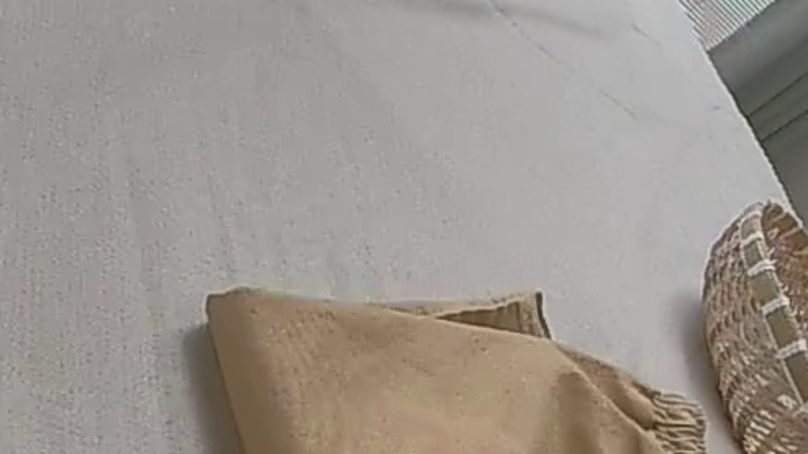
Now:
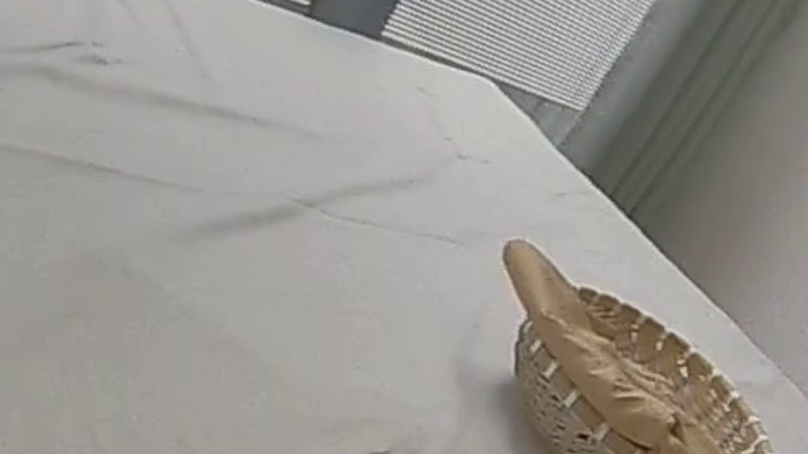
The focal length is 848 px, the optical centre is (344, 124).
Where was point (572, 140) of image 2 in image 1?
[716, 60]
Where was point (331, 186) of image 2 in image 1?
[522, 2]
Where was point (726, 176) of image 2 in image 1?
out of view
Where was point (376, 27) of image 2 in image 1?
out of view
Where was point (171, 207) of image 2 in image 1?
out of view
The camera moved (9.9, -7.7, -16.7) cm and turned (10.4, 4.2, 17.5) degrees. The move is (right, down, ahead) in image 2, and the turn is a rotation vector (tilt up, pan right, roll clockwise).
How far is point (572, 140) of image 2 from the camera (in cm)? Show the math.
Match in image 1: (716, 60)
Lens distortion: too large to triangulate
Depth ≈ 204.2 cm
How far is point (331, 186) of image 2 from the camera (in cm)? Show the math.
Match in image 1: (522, 2)
Lens distortion: small
Corrected for the turn = (522, 2) rotated by (-10.4, -4.2, -17.5) degrees = (436, 118)
Shift in x = 436 - 331 = 105 px
Pixels from centre = 436 - 344 = 92 px
Depth = (focal length · move right - pixels from centre · move ahead) / shift = (848 · 9.9 - 92 · (-16.7)) / 105 = (8395.2 - (-1536.4)) / 105 = 9931.6 / 105 = 94.6 cm
